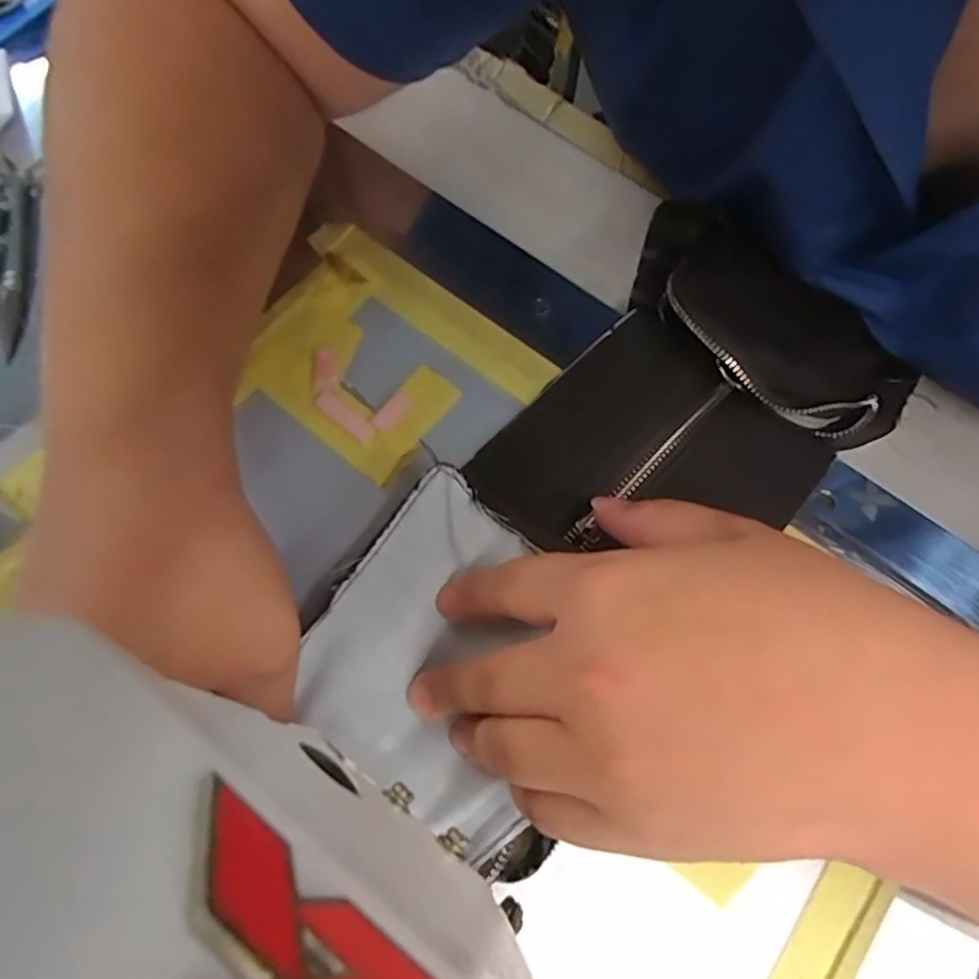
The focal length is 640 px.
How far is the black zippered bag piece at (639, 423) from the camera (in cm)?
27.9
